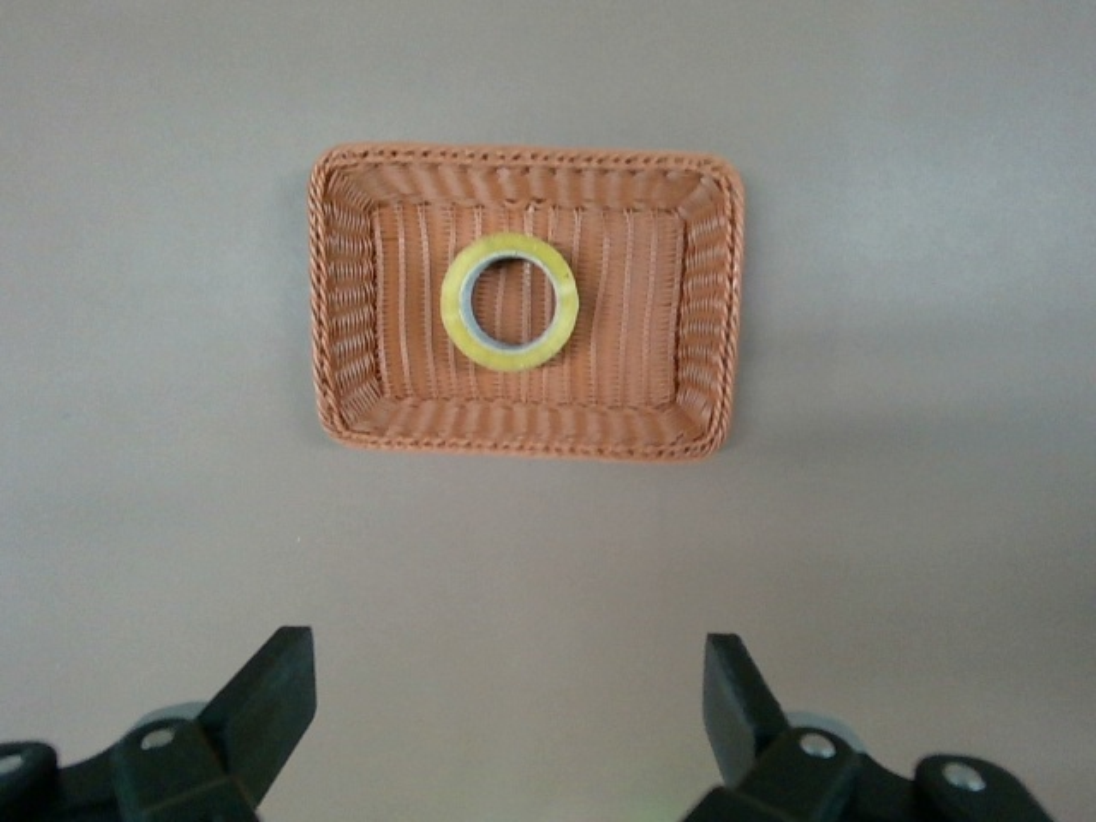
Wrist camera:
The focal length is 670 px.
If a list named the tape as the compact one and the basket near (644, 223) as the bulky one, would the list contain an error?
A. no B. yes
A
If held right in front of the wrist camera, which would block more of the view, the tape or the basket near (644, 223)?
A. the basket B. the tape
A
